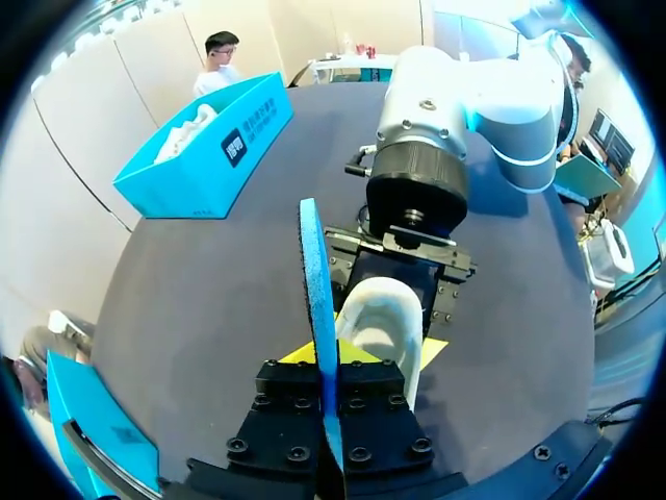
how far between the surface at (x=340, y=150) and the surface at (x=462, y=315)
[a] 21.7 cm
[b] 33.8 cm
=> [b] 33.8 cm
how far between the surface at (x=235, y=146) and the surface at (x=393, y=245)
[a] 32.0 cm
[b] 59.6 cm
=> [a] 32.0 cm
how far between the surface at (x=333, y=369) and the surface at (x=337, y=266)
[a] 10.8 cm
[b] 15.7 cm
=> [a] 10.8 cm
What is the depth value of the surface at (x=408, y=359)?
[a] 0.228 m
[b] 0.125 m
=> [b] 0.125 m
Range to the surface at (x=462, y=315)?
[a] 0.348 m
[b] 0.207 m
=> [b] 0.207 m
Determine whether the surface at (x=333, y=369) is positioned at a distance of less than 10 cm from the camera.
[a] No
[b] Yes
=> [b] Yes
